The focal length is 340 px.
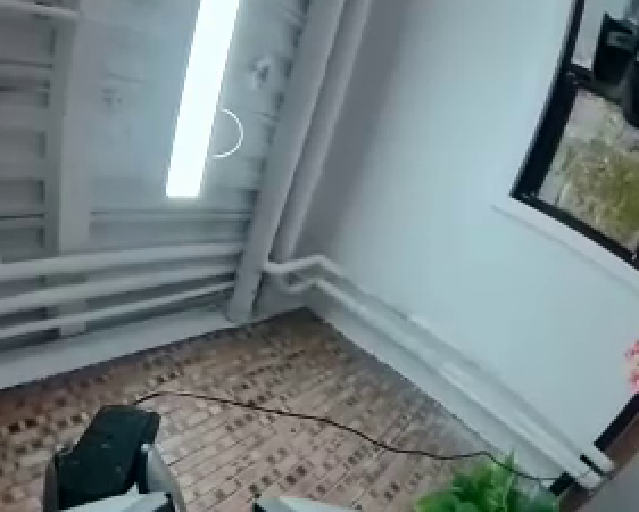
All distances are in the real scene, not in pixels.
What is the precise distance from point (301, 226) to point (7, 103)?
6.153ft

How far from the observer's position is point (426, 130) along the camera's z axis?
7.979 feet

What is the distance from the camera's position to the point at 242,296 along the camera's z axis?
2.34 metres

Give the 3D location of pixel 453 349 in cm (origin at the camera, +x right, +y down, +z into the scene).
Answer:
(86.9, 55.8, 217.5)

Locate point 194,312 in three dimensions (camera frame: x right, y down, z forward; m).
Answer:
(-0.856, 0.382, 2.248)

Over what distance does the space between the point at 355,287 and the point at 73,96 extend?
2056 mm

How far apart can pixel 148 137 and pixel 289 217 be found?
1.05 meters

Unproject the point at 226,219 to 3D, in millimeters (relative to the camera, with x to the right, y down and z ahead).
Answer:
(-709, -298, 2641)

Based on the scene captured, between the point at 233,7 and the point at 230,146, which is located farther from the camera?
the point at 230,146

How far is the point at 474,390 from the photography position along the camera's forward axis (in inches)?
82.02

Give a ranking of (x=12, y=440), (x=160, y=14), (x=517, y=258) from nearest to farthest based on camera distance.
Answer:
(x=12, y=440)
(x=160, y=14)
(x=517, y=258)

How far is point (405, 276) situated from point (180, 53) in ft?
6.59

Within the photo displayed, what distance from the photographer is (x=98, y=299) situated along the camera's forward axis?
5.201 ft

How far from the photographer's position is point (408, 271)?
250.9 cm

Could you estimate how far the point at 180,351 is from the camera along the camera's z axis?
183.7 centimetres

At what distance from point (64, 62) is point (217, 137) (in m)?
1.11

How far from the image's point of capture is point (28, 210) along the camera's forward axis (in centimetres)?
139.4

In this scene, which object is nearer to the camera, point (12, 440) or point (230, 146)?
point (12, 440)

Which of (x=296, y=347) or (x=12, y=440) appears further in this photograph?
(x=296, y=347)

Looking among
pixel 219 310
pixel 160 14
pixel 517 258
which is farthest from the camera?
pixel 219 310

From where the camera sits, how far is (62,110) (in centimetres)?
124.5

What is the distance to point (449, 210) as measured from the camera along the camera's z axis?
2.38 m

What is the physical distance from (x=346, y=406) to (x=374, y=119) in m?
2.00
